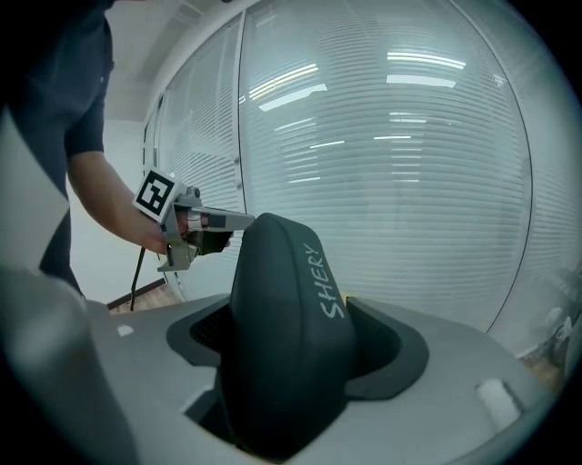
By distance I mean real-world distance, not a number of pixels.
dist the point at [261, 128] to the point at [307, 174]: 268 millimeters
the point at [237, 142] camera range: 487 millimeters
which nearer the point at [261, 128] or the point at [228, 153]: the point at [261, 128]
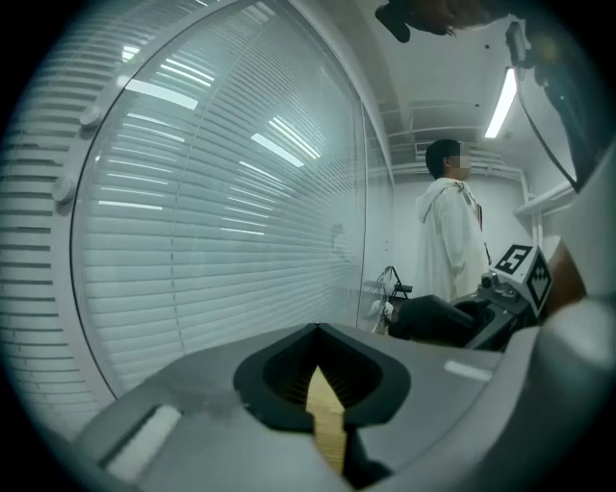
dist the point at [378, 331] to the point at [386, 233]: 1365 millimeters
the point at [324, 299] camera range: 580 millimeters
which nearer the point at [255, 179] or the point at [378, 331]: the point at [255, 179]
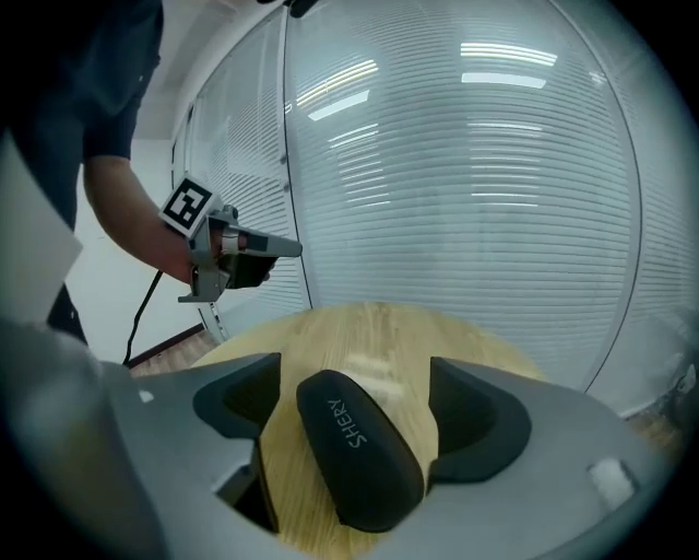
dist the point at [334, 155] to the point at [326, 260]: 328 millimeters
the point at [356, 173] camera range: 408 millimeters
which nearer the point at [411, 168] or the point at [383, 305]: the point at [411, 168]
